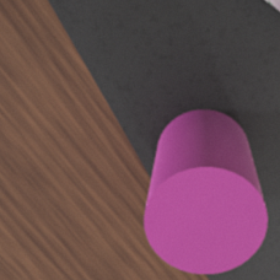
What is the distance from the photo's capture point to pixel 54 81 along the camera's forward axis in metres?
0.23

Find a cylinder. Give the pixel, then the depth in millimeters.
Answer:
[204, 195], 168 millimeters

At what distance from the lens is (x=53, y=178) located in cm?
24.5

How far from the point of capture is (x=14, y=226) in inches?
10.16

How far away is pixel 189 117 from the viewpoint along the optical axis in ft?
0.71
